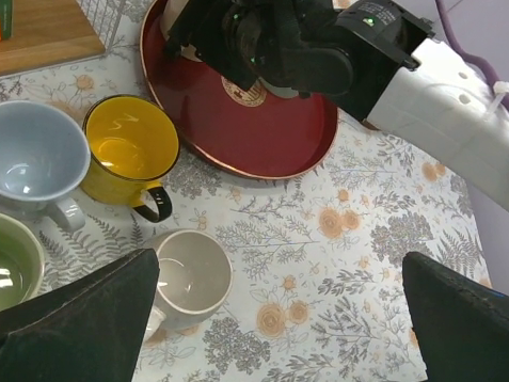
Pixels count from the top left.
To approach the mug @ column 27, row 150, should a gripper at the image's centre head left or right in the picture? left
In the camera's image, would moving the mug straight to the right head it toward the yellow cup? yes
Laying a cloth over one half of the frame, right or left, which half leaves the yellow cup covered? left
